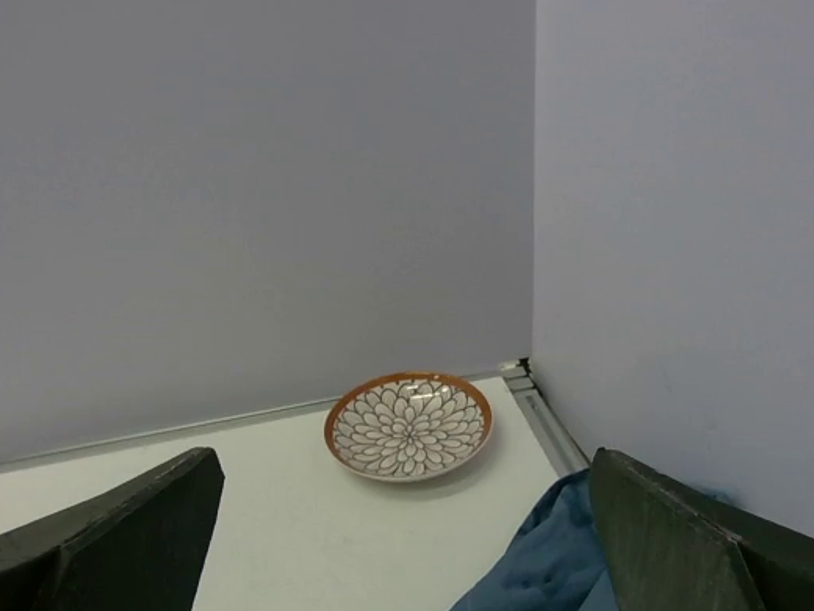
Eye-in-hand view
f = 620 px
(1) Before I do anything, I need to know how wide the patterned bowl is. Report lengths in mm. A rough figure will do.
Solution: Best guess: 200 millimetres.
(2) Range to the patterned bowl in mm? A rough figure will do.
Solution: That's 778 millimetres.
